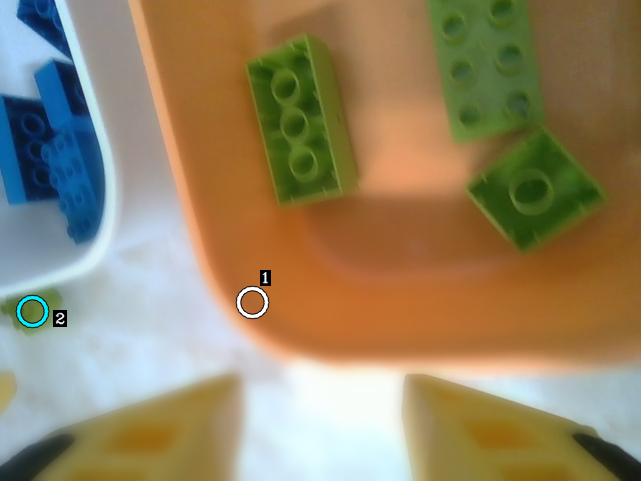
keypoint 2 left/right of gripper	left
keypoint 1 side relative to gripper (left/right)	left
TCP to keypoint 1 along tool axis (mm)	51
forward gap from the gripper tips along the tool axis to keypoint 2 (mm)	160
